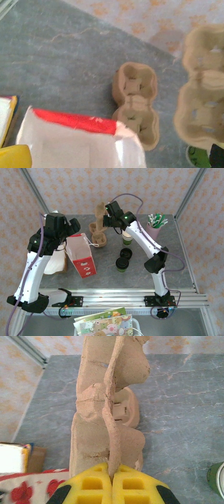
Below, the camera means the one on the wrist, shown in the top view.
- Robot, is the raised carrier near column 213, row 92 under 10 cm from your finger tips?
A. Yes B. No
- B
